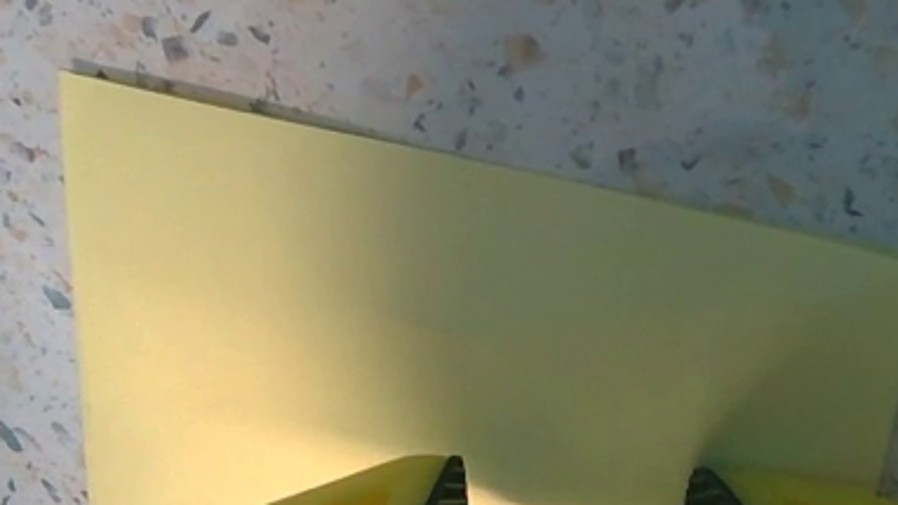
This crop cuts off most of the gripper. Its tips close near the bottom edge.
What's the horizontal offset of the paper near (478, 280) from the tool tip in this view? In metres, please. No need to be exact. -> Roughly 0.01 metres to the left.
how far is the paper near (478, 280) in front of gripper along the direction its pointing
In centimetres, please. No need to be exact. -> 1 centimetre forward.
